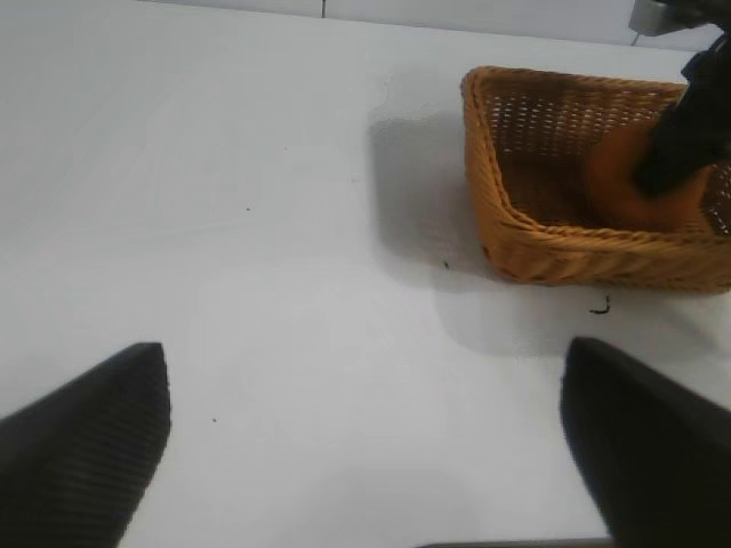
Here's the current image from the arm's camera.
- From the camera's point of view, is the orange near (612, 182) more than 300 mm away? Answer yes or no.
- Yes
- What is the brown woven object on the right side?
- It is a wicker basket.
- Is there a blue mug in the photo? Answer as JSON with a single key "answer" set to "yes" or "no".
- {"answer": "no"}
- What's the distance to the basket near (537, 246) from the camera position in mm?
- Approximately 395 mm
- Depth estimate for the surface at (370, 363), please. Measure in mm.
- Approximately 419 mm
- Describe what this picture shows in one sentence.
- A brown wicker basket sits on a white surface with a round orange object inside it, a black gripper-like part reaches in from the right, and blurry dark gripper fingers show at the bottom.
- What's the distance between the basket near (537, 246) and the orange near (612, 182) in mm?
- Approximately 140 mm
